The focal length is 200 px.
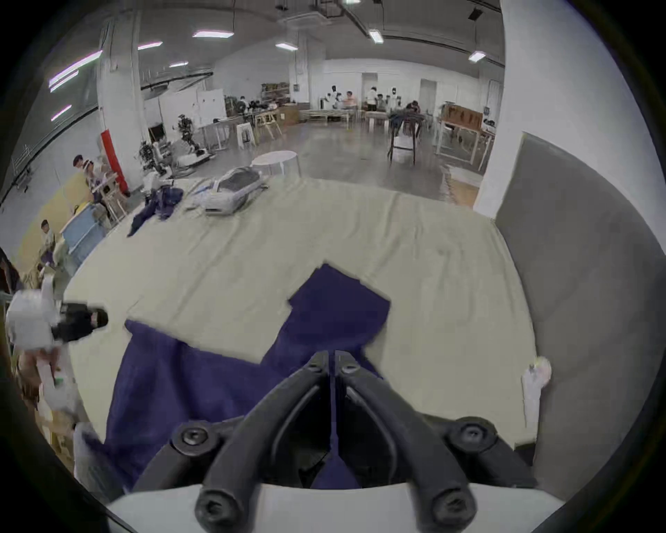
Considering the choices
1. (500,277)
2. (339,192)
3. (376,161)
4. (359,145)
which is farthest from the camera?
(359,145)

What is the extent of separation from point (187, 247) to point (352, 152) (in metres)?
3.055

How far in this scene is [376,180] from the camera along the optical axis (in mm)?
2009

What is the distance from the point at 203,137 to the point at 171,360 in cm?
546.2

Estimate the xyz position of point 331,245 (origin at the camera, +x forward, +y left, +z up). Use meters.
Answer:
(0.477, 0.004, 0.052)

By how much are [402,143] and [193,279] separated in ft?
10.004

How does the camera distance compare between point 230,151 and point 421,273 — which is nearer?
point 421,273

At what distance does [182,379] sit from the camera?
24.8 centimetres

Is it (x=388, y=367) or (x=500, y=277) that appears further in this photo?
(x=500, y=277)

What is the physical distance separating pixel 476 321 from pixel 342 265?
12.44 inches

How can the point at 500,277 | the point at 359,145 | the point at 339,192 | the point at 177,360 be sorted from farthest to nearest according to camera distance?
the point at 359,145
the point at 339,192
the point at 500,277
the point at 177,360

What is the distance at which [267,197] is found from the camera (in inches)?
26.29

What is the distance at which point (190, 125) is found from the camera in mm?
3054

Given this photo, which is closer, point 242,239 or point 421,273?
point 421,273

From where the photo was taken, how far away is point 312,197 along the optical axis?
2.145 ft

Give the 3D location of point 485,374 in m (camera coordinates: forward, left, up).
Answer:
(0.250, -0.275, -0.193)

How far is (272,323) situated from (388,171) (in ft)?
7.890

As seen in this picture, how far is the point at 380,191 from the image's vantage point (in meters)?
0.693

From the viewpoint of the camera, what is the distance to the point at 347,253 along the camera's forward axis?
1.505 ft

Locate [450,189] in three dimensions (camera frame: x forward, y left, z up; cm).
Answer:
(190.7, -136.1, 89.6)

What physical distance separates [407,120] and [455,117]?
1.374 metres

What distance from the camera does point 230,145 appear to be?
3.339 meters

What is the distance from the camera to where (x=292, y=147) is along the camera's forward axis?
3.099 m
